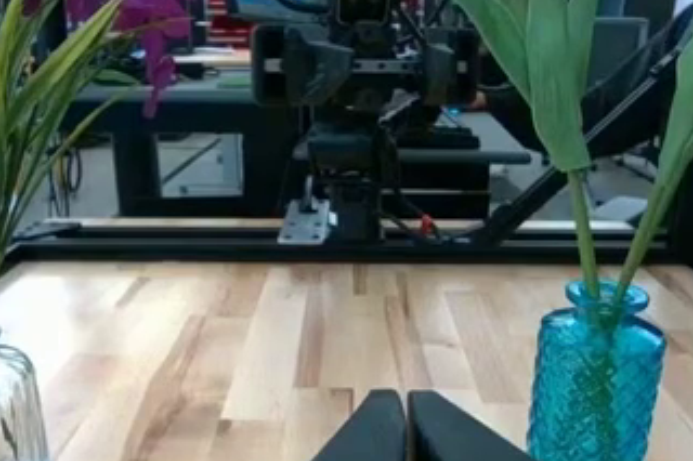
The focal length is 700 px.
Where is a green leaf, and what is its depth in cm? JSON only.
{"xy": [501, 33], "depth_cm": 26.4}
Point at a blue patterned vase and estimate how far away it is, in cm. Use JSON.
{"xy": [598, 375], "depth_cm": 29.6}
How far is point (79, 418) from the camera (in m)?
0.460
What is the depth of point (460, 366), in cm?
53.3
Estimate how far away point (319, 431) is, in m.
0.447
